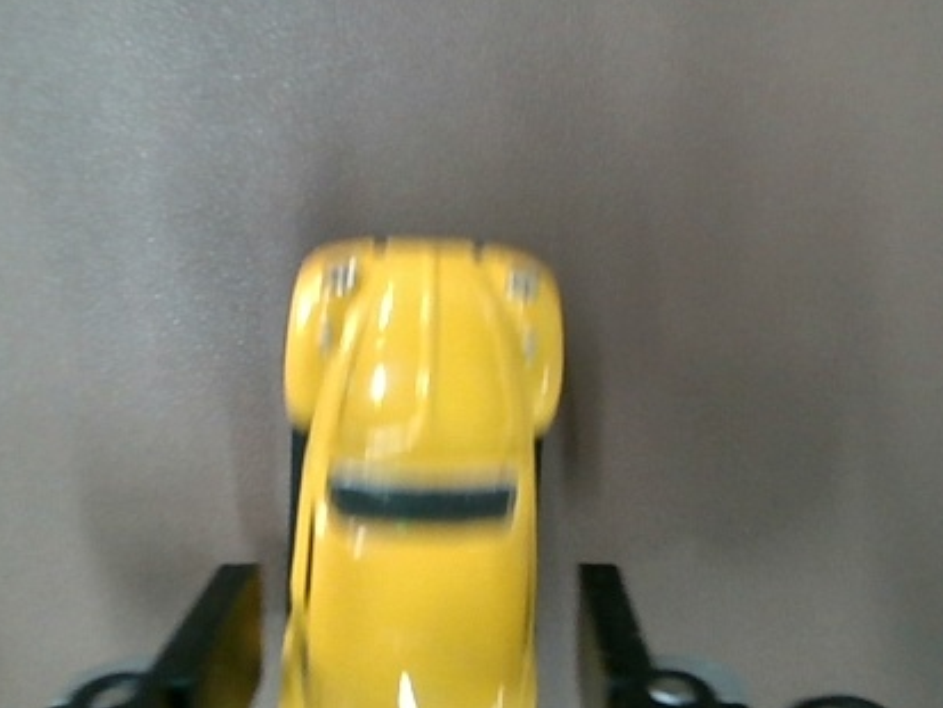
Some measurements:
Operator: Depth estimate for the yellow beetle car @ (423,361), please.
Robot: 133 mm
Operator: Compute the x-y correction (gripper frame, no approach) needed to point the gripper at the yellow beetle car.
Robot: 3 mm to the right / 51 mm up
